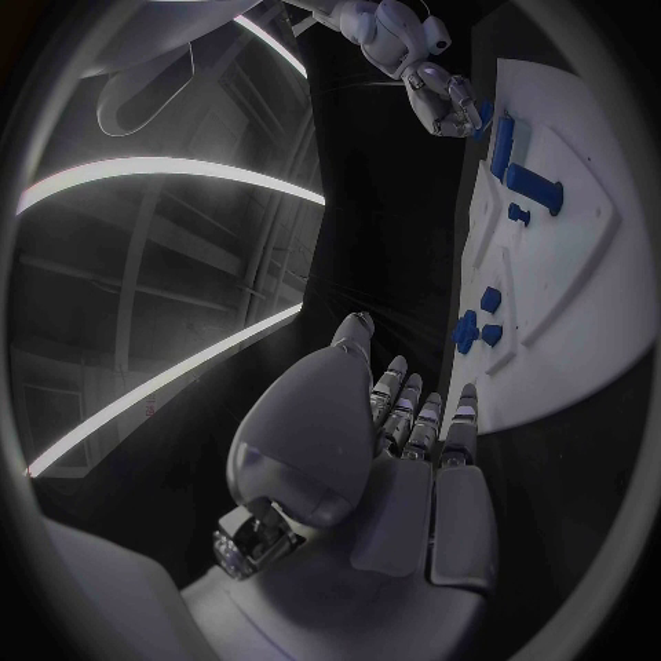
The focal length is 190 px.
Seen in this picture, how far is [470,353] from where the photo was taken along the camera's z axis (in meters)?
0.225

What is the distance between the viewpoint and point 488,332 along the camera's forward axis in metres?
0.141

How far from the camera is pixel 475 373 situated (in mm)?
190

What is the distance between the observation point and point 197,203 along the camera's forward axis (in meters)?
1.678

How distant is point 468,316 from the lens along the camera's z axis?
0.237m

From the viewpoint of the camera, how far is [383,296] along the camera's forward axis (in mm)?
1389

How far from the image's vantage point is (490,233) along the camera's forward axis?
19.5 cm
